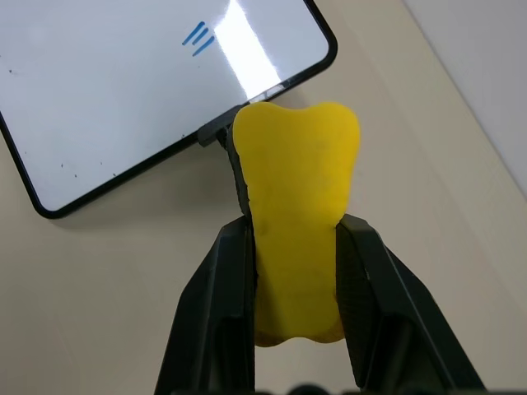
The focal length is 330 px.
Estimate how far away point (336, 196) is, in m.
0.087
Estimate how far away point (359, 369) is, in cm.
7.2
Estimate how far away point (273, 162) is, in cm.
8.6
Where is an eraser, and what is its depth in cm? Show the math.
Location: (298, 223)
Edge pixels: (296, 109), (296, 336)
Apparent size = 336 - 109 = 227 px
True size: about 6.3 cm
Distance = focal length * true size / apparent size = 330 * 6.3 / 227 = 9.2 cm
